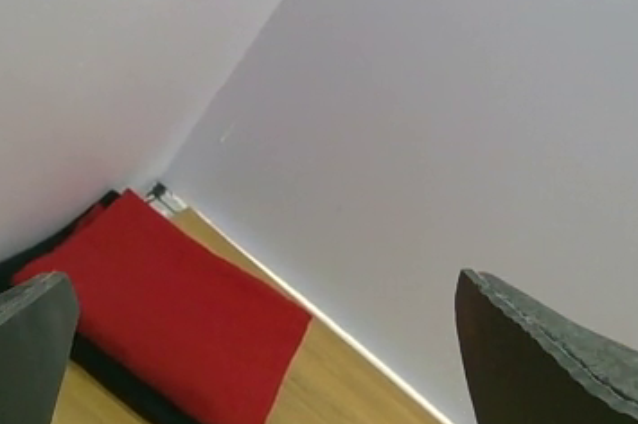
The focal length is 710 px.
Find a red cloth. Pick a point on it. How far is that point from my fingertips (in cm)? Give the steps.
Where the fingertips would meet: pixel (264, 286), depth: about 14.9 cm
Red cloth: pixel (202, 329), depth: about 65.3 cm
Forward = object depth - fingertip depth = 65.3 - 14.9 = 50.4 cm
Right of the fingertips: about -7.8 cm
Down from the fingertips: about 9.5 cm
Straight-line distance = sqrt(forward^2 + right^2 + down^2) = sqrt(50.4^2 + (-7.8)^2 + 9.5^2) = 51.9 cm
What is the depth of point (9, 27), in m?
0.36
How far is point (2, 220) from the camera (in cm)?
55.3
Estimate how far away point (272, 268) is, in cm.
92.4
